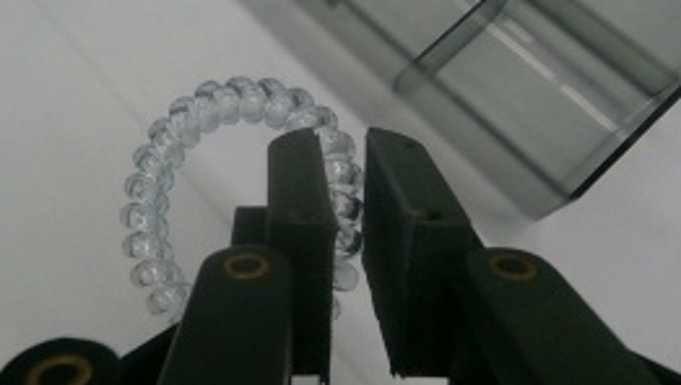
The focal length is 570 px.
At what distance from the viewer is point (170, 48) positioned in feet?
0.71

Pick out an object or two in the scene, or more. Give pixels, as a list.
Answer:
- clear coil hair tie [172, 180]

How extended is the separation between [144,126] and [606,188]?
0.545 feet

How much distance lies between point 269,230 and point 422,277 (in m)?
0.02

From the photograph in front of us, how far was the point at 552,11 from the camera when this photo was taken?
21.4cm

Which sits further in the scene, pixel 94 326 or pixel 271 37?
pixel 271 37

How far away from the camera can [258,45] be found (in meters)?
0.21

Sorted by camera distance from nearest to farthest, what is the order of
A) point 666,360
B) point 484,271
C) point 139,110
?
point 484,271, point 666,360, point 139,110

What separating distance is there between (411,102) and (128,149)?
10.7 centimetres

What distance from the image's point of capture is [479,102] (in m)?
0.21

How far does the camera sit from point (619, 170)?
0.20 meters

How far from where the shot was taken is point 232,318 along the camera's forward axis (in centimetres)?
6.2

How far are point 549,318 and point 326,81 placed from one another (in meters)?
0.16

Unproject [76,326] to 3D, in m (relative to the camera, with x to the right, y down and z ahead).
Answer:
(-0.092, 0.047, 0.192)

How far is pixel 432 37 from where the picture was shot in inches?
8.37

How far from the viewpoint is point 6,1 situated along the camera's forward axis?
0.730 feet

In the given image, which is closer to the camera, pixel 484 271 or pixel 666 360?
pixel 484 271

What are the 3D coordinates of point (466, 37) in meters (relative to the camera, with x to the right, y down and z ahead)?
(0.046, -0.057, 0.208)
